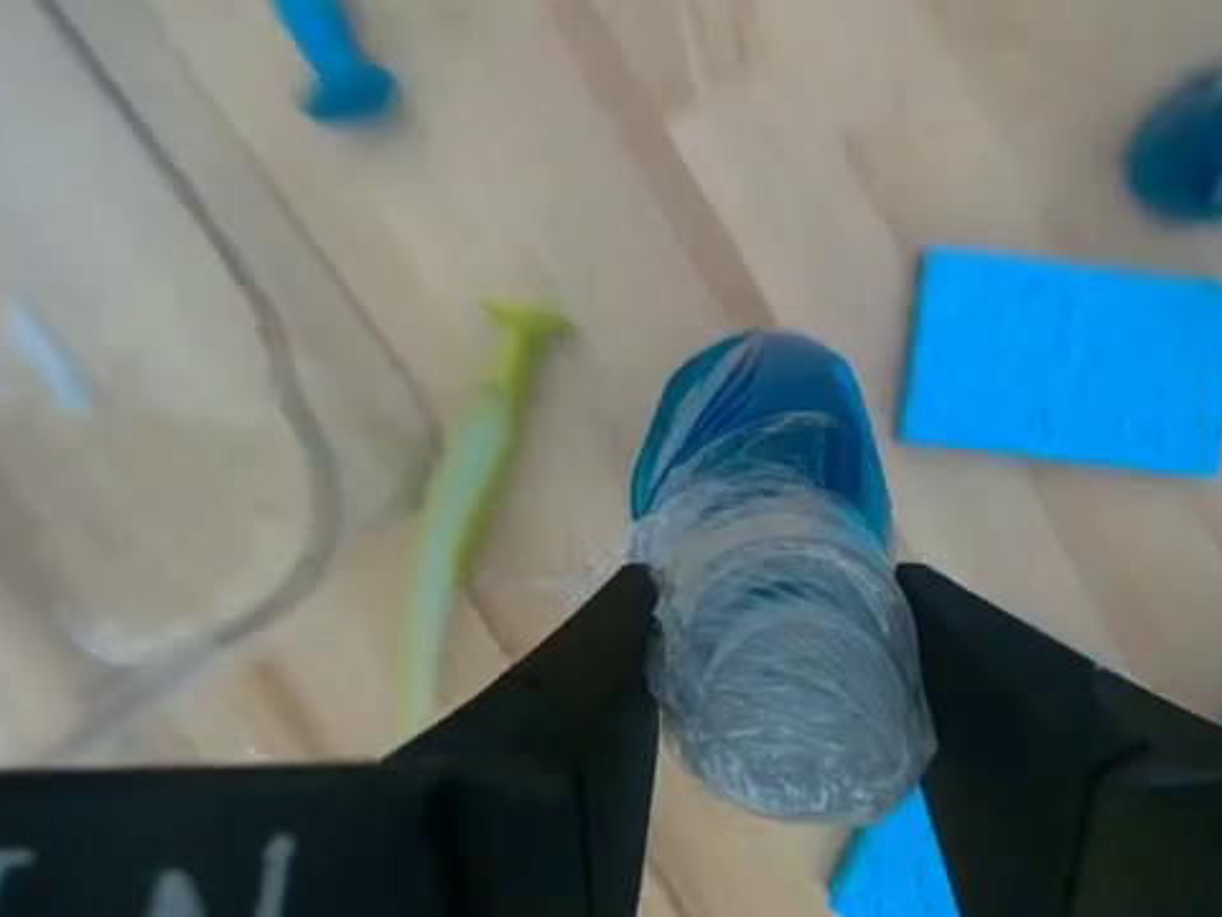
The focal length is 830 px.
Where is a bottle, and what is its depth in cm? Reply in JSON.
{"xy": [785, 650], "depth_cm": 8.7}
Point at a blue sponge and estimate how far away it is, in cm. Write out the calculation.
Pixel: (1073, 365)
Edge pixels: (1061, 460), (1086, 266)
Apparent size = sqrt((1086 - 1061)**2 + (460 - 266)**2) = 196 px
Physical size ~ 6.2 cm
Distance = focal length * physical size / apparent size = 830 * 6.2 / 196 = 26.3 cm
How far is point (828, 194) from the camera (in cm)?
27.1
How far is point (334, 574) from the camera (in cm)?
28.2
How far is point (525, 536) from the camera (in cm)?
28.1
